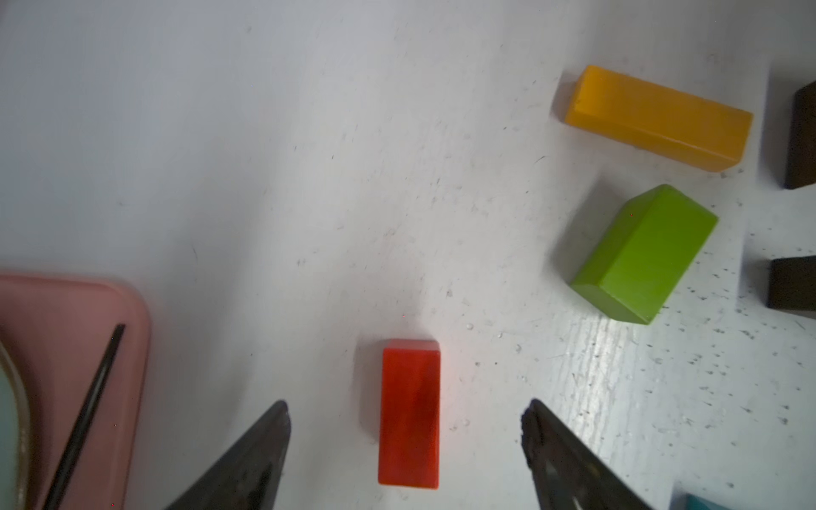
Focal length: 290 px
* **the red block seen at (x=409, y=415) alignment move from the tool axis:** 0.001 m right; 0.041 m down
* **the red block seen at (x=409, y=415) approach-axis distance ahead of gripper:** 0.027 m
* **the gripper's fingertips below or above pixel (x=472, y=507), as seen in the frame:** Above
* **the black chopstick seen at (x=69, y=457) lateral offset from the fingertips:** 0.205 m left
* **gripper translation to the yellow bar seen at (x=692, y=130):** 0.159 m right; 0.071 m up; 0.107 m forward
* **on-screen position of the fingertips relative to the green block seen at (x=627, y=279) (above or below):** Below
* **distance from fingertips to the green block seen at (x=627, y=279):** 0.122 m
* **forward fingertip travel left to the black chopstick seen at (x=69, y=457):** 0.040 m
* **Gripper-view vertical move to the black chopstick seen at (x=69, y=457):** Down
